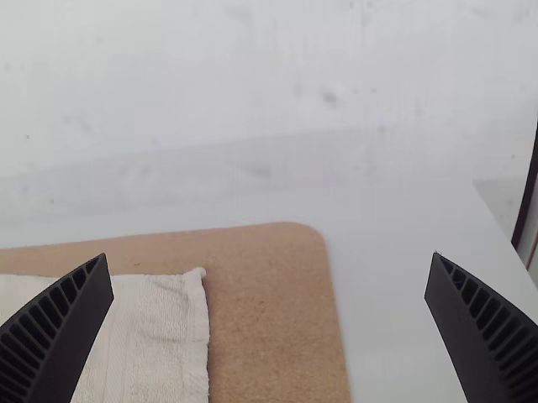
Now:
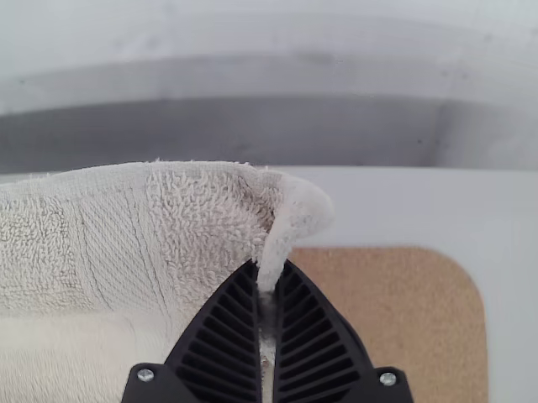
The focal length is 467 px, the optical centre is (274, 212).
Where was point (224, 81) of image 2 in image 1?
[201, 197]
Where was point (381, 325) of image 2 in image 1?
[261, 250]
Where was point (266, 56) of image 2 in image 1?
[226, 173]
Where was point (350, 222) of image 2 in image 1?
[248, 213]
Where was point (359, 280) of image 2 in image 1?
[250, 233]
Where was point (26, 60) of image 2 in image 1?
[58, 180]
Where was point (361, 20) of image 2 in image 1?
[285, 135]
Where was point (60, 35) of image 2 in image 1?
[83, 161]
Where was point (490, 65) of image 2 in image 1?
[393, 149]
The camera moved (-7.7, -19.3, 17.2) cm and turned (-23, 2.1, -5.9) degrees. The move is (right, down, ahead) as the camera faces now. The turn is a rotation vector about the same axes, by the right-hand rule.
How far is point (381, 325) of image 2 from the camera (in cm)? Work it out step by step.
Same point in image 1: (261, 250)
Lens distortion: too large to triangulate
Depth ≈ 22.9 cm
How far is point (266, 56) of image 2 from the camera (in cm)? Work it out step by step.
Same point in image 1: (226, 173)
Lens distortion: too large to triangulate
Depth ≈ 52.8 cm
